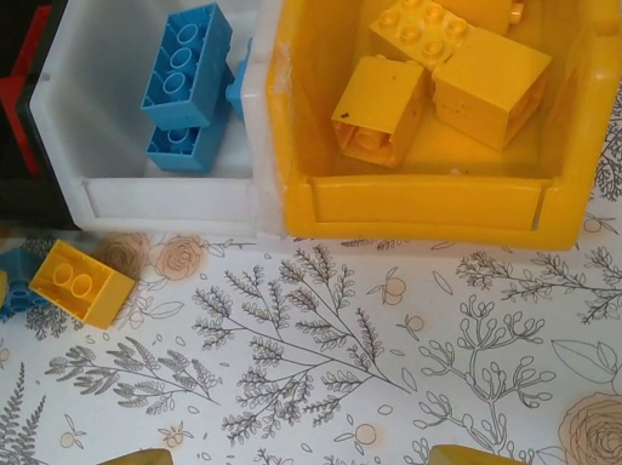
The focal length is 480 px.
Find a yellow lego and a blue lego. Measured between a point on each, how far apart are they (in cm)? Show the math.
Yellow lego: at (89, 290), depth ≈ 24.9 cm
Blue lego: at (183, 93), depth ≈ 24.3 cm
Difference in the image plane ≈ 11.4 cm
Depth difference = 24.9 − 24.3 = 0.6 cm
Straight-line distance = √(difference in the image plane² + depth difference²) = √(11.4² + 0.6²) = 11.4 cm
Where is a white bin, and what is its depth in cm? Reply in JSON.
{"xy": [91, 121], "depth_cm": 24.4}
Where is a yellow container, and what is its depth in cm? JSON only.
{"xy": [457, 188], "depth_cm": 18.5}
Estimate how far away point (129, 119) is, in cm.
27.3
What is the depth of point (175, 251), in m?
0.269
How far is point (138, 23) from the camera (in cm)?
27.3
